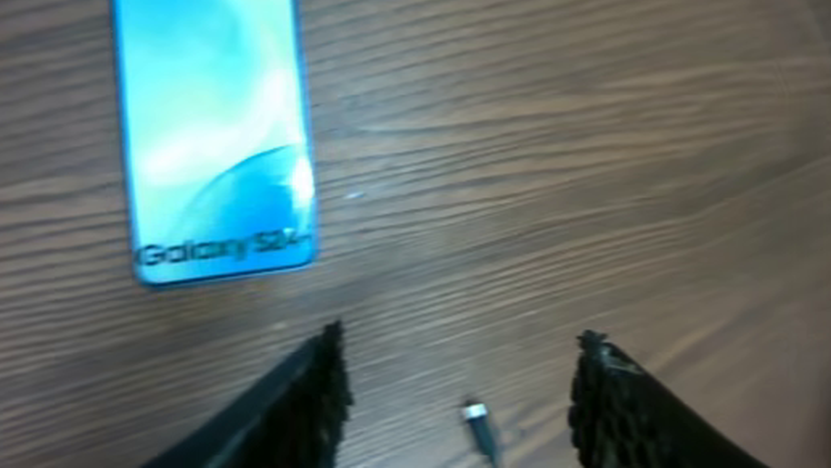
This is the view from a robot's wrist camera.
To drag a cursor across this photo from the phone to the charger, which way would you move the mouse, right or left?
right
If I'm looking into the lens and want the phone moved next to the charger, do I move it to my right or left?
left
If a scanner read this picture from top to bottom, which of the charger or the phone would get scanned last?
the charger
